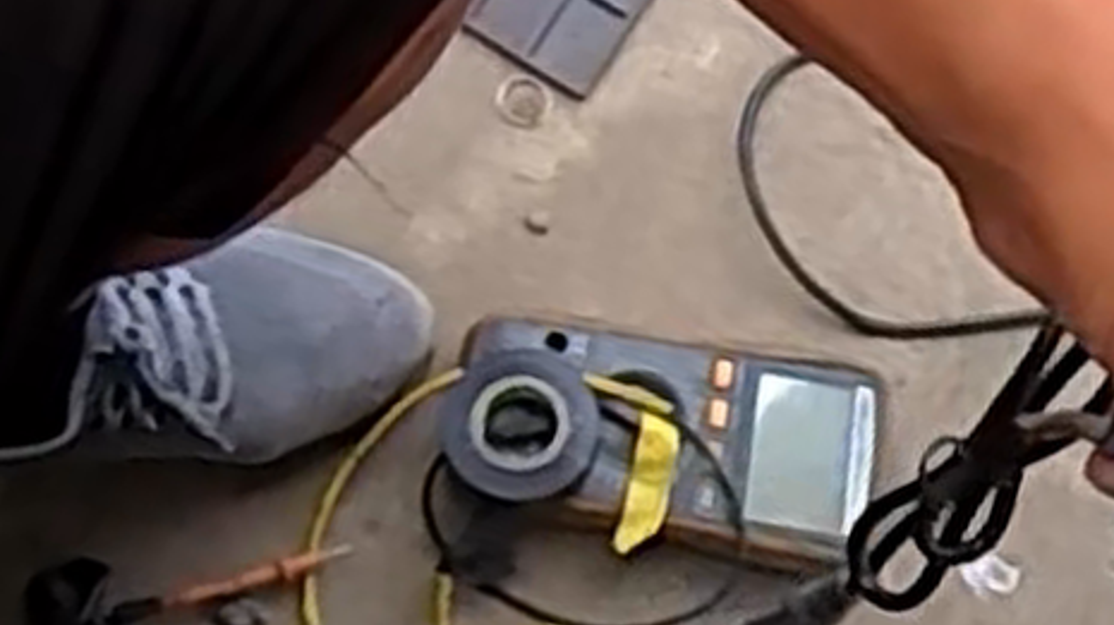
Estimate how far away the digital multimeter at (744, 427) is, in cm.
75.6
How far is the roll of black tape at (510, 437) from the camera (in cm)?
73.3
